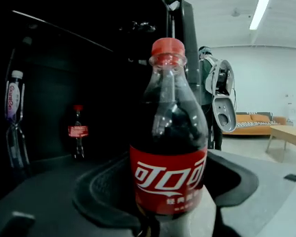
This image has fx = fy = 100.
What is the distance between the camera and the small cola bottle at 78,132?
[a] 0.28 metres
[b] 0.13 metres
[a] 0.28 metres

Please report the distance between the lens and the red label at 167,186.
[a] 0.03 metres
[b] 0.07 metres
[b] 0.07 metres

Is pixel 82,108 nearer to the point the photo was taken from than pixel 235,33?
[a] Yes
[b] No
[a] Yes

What is the Euclidean distance between the small cola bottle at 78,132 and the red label at 167,186?
[a] 0.46 metres
[b] 0.19 metres
[c] 0.71 metres
[d] 0.30 metres
[d] 0.30 metres

